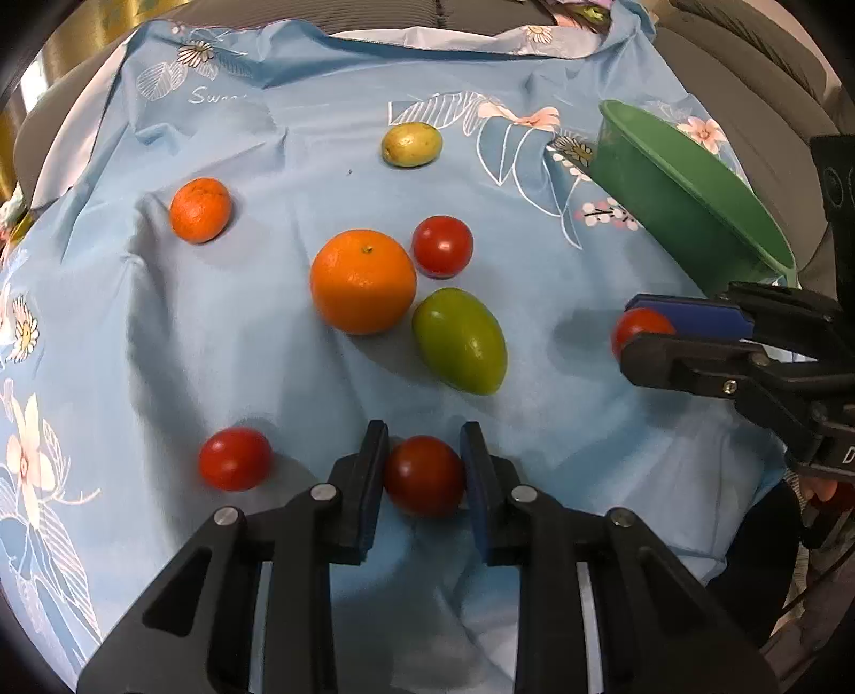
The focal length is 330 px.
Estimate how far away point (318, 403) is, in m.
0.131
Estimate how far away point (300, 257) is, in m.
0.166
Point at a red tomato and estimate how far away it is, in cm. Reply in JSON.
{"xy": [235, 458], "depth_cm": 9.8}
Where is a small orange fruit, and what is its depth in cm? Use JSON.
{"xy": [363, 275], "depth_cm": 12.0}
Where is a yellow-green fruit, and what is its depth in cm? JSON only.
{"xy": [411, 146], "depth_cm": 19.4}
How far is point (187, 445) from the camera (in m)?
0.102
